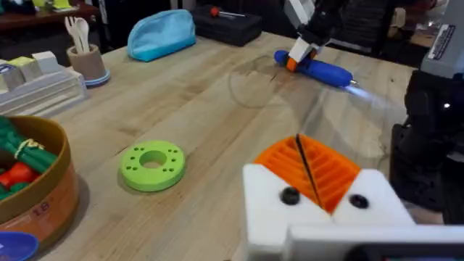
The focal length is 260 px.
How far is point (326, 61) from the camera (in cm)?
78.0
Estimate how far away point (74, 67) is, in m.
0.523
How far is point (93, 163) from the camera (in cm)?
38.3
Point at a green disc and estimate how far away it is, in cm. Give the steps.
Pixel: (146, 178)
Opposite edges: (120, 166), (184, 166)
Span in pixels = 184 - 120 = 64 px
Real span ~ 8.5 cm
Depth = focal length * real span / span in pixels = 260 * 8.5 / 64 = 34.5 cm
